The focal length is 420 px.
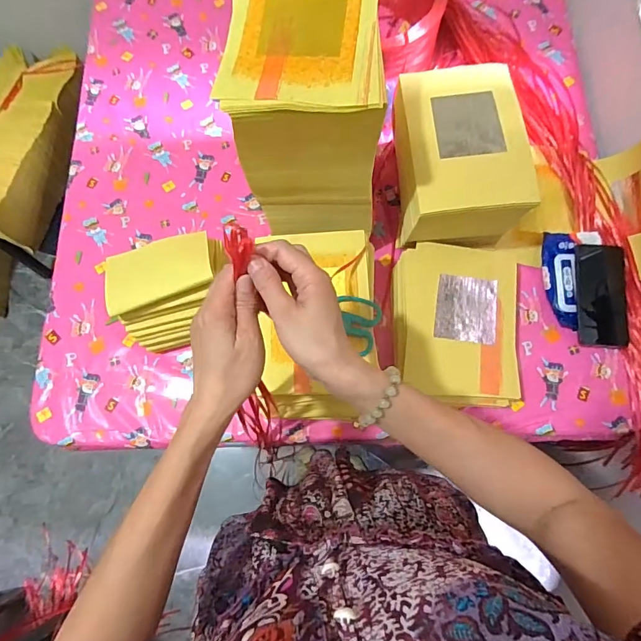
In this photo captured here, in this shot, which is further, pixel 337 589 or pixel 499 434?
pixel 499 434

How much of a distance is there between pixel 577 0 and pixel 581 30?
6.5cm

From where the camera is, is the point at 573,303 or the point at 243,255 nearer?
the point at 243,255

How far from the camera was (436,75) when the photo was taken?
0.608m

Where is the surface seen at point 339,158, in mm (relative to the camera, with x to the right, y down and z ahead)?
(22, -190, 489)

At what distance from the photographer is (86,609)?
299 millimetres

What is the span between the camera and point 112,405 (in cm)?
66.2

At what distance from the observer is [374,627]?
0.231 metres

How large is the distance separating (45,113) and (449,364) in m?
1.069

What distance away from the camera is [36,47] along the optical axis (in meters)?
1.124

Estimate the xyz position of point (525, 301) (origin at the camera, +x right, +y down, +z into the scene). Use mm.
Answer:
(343, -32, 698)

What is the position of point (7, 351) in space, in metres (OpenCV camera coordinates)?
(-1.059, 0.106, 1.412)

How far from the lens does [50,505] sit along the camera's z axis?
51.33 inches

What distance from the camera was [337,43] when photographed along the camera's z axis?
439 millimetres

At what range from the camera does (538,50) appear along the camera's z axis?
0.839 meters

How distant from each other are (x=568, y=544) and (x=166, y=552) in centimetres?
29.8

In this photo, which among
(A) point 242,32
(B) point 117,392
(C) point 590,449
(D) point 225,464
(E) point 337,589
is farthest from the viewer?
(D) point 225,464

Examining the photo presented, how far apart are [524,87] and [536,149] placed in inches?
5.64

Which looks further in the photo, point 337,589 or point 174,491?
point 174,491

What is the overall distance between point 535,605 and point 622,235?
69.1 centimetres

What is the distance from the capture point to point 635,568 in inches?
10.36

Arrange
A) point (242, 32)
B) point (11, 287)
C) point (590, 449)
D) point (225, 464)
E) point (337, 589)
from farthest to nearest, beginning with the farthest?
point (11, 287) > point (225, 464) > point (590, 449) > point (242, 32) > point (337, 589)

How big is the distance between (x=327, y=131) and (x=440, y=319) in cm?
33.3
